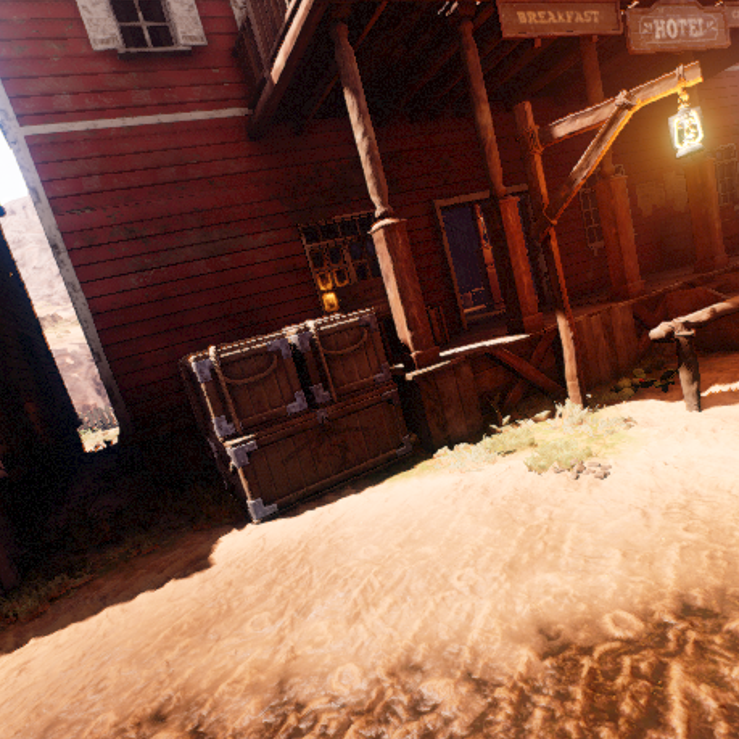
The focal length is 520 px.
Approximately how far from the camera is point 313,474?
551 cm

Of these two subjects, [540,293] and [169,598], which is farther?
[540,293]

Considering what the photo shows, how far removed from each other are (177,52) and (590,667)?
8617 mm

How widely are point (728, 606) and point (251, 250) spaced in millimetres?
7319

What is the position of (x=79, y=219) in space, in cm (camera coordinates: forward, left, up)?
(713, 379, 191)

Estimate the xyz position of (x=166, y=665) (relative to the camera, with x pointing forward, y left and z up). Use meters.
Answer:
(3.06, 1.26, -1.86)

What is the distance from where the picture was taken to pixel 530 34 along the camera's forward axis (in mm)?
6150

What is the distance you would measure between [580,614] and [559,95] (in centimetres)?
1053

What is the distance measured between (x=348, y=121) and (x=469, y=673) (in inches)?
332

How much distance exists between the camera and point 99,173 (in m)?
7.25

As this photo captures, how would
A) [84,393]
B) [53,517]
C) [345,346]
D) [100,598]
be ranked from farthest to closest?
[84,393] → [53,517] → [345,346] → [100,598]

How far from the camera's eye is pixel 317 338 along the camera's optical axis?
565 cm

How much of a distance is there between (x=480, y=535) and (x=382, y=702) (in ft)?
5.28

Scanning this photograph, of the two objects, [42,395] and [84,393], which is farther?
[84,393]

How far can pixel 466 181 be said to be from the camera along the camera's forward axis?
967 cm

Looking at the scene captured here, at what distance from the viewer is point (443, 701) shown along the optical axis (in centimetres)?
216

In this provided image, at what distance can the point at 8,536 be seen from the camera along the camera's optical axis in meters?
5.71

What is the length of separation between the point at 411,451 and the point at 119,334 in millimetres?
4342

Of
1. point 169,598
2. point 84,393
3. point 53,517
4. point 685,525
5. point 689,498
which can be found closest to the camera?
point 685,525

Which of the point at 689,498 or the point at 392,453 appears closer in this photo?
the point at 689,498

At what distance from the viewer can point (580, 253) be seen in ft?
35.5

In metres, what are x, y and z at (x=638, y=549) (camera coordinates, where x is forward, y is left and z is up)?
(2.91, -1.60, -1.08)

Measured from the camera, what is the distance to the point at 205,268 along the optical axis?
7758 mm
